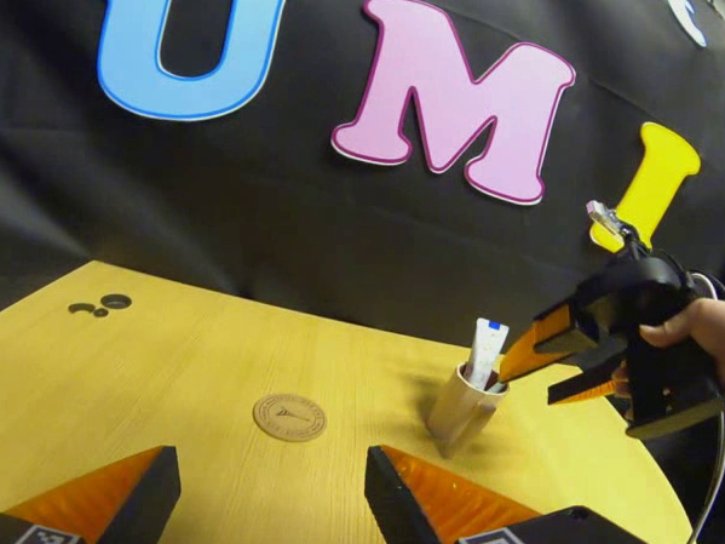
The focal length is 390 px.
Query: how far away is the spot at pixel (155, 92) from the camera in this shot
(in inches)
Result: Roughly 18 inches.
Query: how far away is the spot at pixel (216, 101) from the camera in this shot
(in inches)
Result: Roughly 19 inches.
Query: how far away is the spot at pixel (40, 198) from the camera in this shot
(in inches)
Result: Roughly 20 inches.
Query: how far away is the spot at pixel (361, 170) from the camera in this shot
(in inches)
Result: Roughly 22 inches.
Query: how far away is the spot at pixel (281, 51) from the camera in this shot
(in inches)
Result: Roughly 18 inches.
